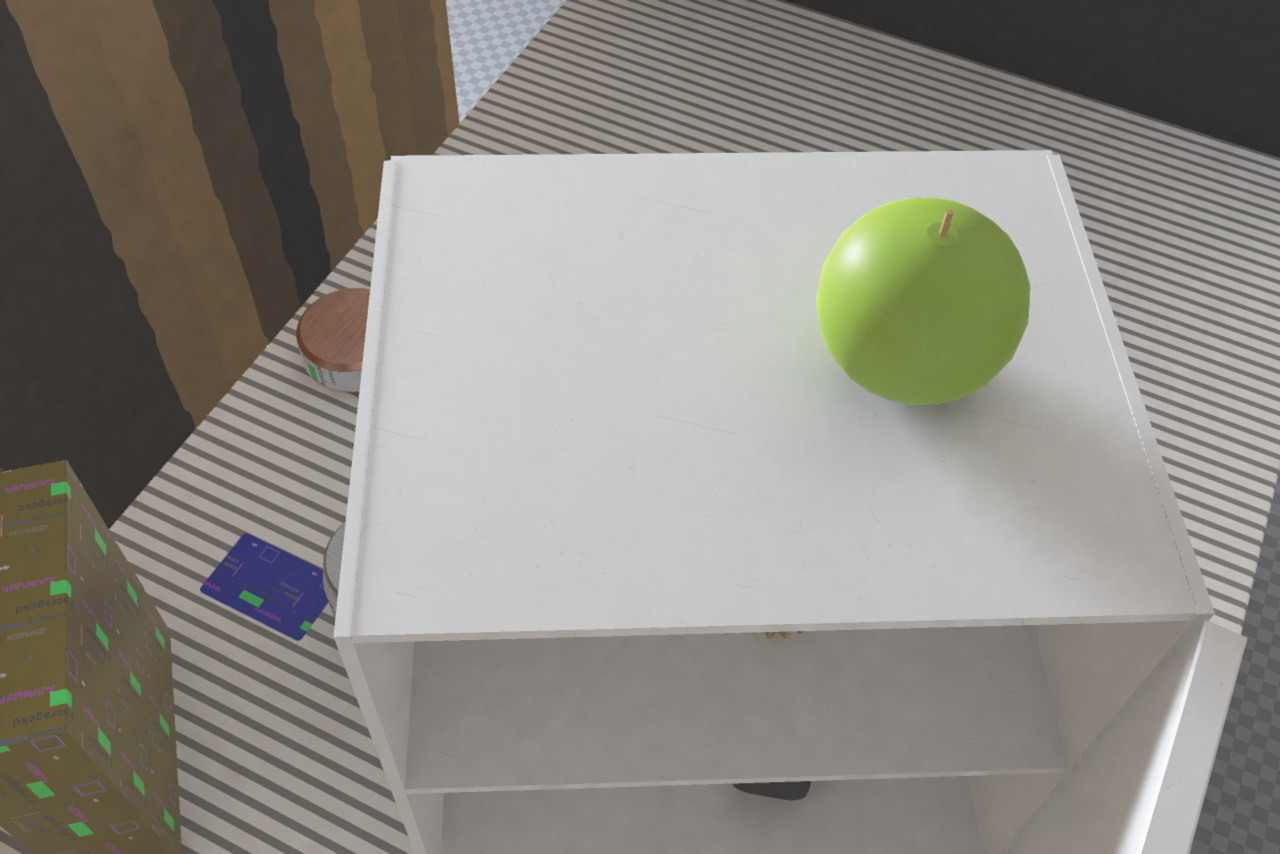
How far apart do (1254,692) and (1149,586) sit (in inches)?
60.58

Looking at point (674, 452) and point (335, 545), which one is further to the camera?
point (335, 545)

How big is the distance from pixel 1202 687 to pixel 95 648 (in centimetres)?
55.3

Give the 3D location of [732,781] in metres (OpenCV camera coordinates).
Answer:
(0.039, 0.149, 0.534)

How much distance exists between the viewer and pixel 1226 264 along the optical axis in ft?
3.635

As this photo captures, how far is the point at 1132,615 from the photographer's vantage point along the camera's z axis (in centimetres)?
42.2

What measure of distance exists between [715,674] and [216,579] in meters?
0.477

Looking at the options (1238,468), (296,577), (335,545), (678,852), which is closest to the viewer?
(678,852)

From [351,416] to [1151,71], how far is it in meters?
0.793

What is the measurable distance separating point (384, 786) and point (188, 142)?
689 millimetres

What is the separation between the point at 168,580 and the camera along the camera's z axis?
90.0 cm

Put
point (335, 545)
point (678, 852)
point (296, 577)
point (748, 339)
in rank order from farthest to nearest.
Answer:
point (296, 577)
point (335, 545)
point (678, 852)
point (748, 339)

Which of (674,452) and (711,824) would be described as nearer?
(674,452)

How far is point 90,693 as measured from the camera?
664mm

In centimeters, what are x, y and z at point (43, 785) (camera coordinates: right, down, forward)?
(-30.6, 18.4, 65.3)

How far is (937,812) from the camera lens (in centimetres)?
66.9

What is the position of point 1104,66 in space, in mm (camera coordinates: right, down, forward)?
(438, -340, 1200)

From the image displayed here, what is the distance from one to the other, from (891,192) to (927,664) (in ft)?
0.679

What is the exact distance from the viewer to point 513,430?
1.504ft

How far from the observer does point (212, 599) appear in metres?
0.893

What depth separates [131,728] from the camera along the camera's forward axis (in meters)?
0.730

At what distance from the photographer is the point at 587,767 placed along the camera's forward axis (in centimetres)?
53.2

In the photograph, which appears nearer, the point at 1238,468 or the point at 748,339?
the point at 748,339
